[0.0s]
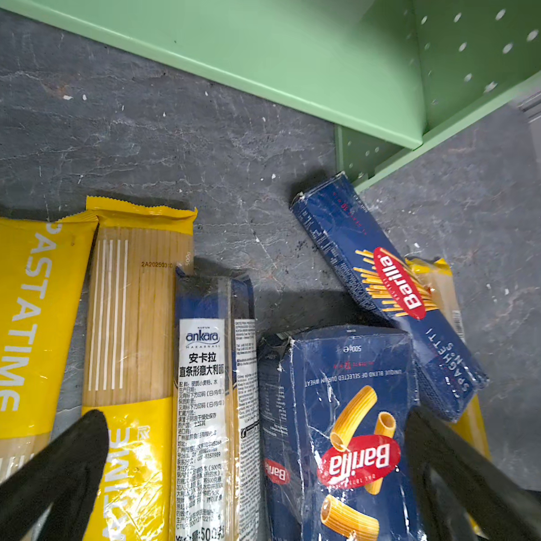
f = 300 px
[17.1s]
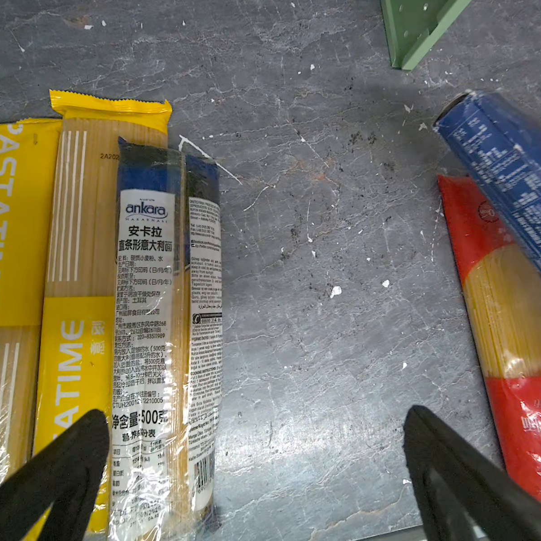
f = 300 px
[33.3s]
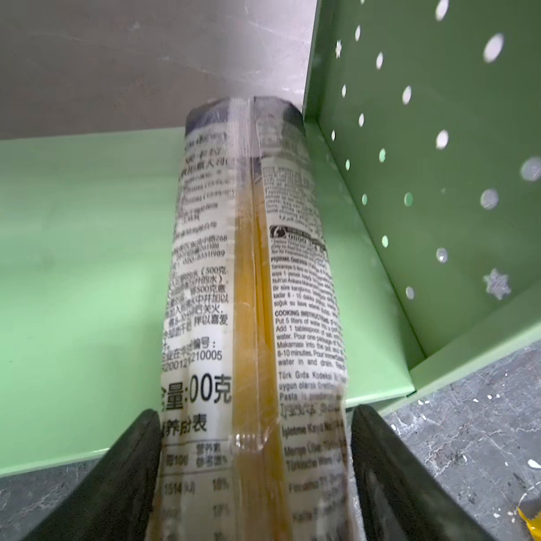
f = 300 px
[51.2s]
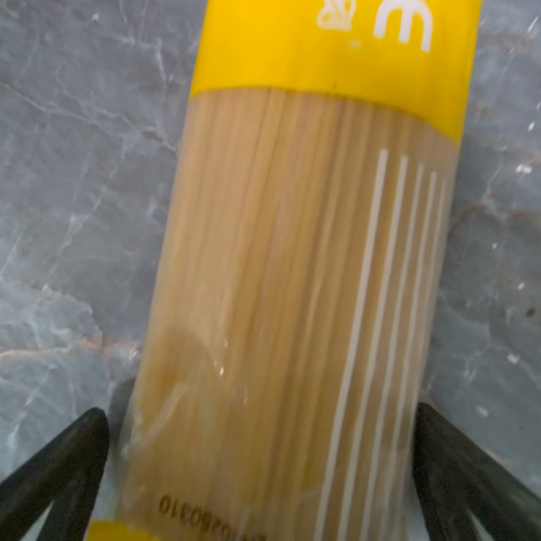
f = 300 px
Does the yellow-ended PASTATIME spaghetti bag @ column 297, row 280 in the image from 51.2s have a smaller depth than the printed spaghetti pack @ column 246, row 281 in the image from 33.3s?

yes

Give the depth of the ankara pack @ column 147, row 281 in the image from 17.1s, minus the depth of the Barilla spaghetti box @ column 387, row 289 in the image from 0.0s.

-11.0 centimeters

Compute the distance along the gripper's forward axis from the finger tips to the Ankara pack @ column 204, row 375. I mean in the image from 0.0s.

around 11.2 centimeters

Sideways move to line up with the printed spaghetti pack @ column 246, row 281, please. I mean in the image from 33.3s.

left: 0.4 centimeters

